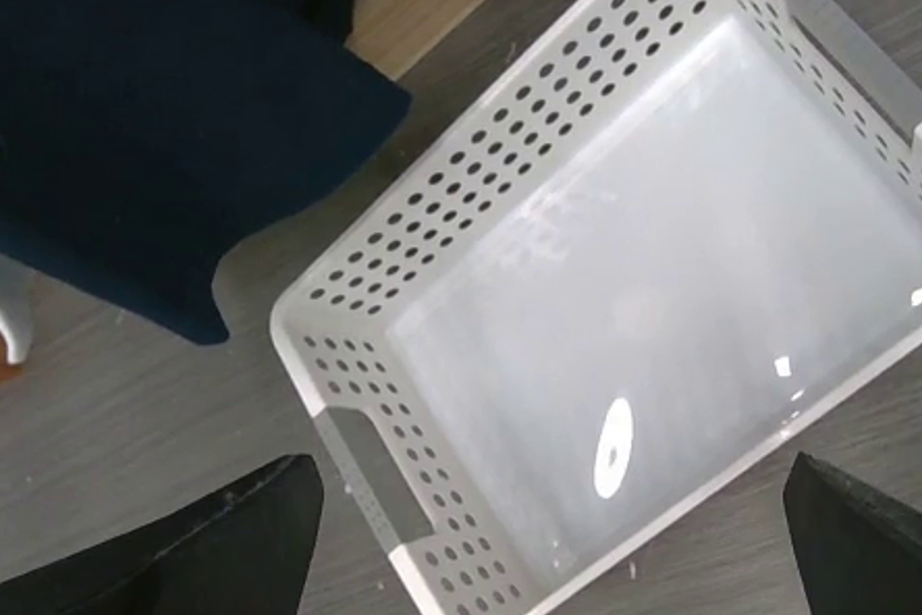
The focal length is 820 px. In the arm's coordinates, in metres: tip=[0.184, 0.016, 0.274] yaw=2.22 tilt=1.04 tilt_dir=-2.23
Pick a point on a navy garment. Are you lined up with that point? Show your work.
Navy garment: pixel (119, 113)
Spot straight below the gripper: (756, 468)
Offset right in the picture: about -0.149 m
Offset up in the picture: about 0.106 m
Picture right, in the arm's axes = (cos(yaw), sin(yaw)) = (cos(2.22), sin(2.22)) = (-0.605, 0.797)
Picture up, in the arm's axes = (-sin(yaw), cos(yaw)) = (-0.797, -0.605)
Move = offset right * picture right + offset up * picture up = -0.149 * (-0.605, 0.797) + 0.106 * (-0.797, -0.605) = (0.006, -0.183) m
Target = tip + move = (0.184, 0.016) + (0.006, -0.183) = (0.190, -0.167) m
Distance to move = sqrt(0.006^2 + (-0.183)^2) = 0.183 m
Lined up (within 0.02 m)? 0.183 >= 0.02, so no
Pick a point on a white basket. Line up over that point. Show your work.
White basket: pixel (704, 212)
Spot straight below the gripper: (756, 468)
Offset right in the picture: about -0.036 m
Offset up in the picture: about 0.129 m
Picture right, in the arm's axes = (cos(yaw), sin(yaw)) = (cos(2.22), sin(2.22)) = (-0.605, 0.797)
Picture up, in the arm's axes = (-sin(yaw), cos(yaw)) = (-0.797, -0.605)
Move = offset right * picture right + offset up * picture up = -0.036 * (-0.605, 0.797) + 0.129 * (-0.797, -0.605) = (-0.081, -0.107) m
Target = tip + move = (0.184, 0.016) + (-0.081, -0.107) = (0.103, -0.091) m
Distance to move = sqrt((-0.081)^2 + (-0.107)^2) = 0.134 m
Lined up before moving (within 0.02 m)? 0.134 >= 0.02, so no
